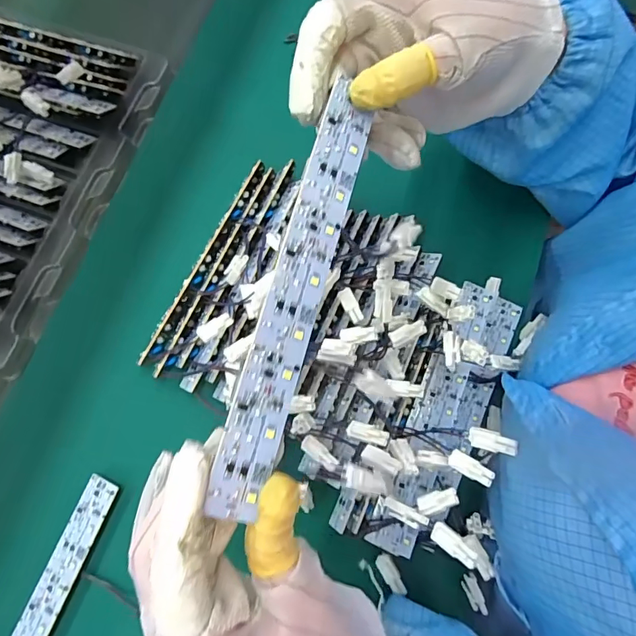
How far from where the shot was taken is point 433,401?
322 mm

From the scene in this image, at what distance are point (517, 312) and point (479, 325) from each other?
0.048m

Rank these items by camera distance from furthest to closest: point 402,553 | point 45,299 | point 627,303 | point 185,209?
point 185,209
point 45,299
point 402,553
point 627,303

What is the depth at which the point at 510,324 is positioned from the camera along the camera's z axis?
36.3cm

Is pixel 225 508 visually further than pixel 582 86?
No

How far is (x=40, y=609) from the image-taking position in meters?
0.300

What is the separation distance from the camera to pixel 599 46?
0.806ft

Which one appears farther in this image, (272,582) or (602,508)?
(602,508)

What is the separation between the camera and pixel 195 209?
458 millimetres

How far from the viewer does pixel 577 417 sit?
21.9 cm

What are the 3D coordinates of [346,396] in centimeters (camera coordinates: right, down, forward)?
(2.0, 5.7, 33.0)

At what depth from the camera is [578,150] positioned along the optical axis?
0.311m

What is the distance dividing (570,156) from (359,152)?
0.192 meters

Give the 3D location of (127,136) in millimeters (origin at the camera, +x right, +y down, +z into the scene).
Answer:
(-173, -165, 392)

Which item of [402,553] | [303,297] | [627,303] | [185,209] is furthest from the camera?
[185,209]

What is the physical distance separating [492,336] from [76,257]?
343 millimetres

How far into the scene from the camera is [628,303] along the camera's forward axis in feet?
0.766

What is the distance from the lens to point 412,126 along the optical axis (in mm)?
231

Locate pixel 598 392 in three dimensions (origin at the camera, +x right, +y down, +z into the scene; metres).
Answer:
(0.138, 0.037, 0.232)

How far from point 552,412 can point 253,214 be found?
0.841 feet

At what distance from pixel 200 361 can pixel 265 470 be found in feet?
0.592

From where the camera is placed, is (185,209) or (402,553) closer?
(402,553)

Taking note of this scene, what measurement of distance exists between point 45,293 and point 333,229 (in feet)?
0.895
